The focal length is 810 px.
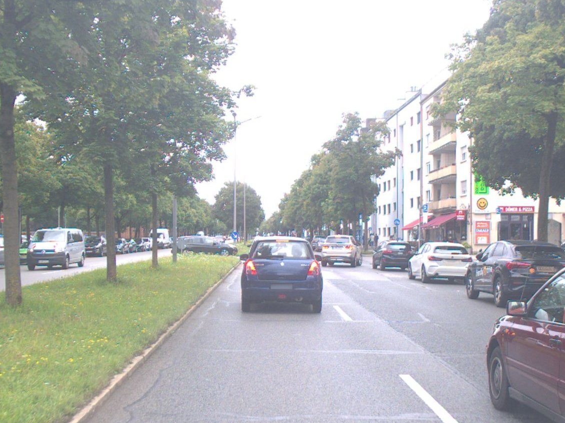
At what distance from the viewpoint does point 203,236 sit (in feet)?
185

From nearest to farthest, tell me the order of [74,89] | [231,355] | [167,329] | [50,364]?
[50,364]
[231,355]
[167,329]
[74,89]

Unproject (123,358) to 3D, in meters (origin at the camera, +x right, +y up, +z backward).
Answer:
(-1.75, -1.55, -8.86)

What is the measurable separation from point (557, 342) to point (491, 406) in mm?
1696

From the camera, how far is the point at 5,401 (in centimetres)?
597

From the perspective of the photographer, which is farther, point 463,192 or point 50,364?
point 463,192

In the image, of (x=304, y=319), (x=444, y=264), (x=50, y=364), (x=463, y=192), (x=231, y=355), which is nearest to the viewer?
(x=50, y=364)

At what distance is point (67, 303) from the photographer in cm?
1464

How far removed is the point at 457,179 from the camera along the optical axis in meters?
70.1

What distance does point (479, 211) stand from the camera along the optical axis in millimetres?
64934

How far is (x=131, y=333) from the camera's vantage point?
1066 centimetres

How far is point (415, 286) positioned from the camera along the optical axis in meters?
27.0

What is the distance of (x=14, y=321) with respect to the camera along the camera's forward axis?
11.3 metres

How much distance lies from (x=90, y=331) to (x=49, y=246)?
3035 cm

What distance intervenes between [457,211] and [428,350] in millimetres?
56345

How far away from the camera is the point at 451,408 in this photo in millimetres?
7247

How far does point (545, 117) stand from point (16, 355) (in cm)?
2057

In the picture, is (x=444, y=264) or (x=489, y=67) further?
(x=444, y=264)

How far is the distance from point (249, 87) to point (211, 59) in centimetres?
114

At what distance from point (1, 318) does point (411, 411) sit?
6622 mm

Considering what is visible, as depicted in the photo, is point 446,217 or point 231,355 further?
point 446,217

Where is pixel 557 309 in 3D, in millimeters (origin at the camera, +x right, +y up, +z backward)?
(2116, -721, -6180)

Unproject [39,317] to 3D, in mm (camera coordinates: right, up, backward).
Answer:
(-3499, -1465, -11587)
